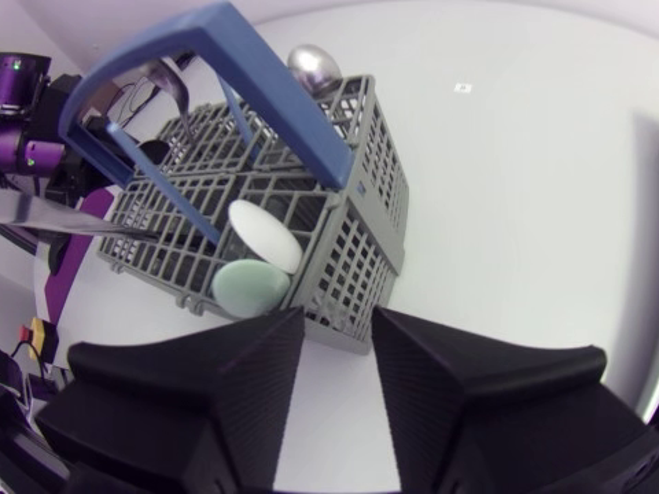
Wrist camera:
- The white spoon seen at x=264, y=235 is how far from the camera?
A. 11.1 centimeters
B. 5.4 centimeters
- A. 11.1 centimeters
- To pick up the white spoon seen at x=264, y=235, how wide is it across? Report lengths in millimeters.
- 15 millimeters.
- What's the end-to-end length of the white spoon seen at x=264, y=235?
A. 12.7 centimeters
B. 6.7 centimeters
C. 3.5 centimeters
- C. 3.5 centimeters
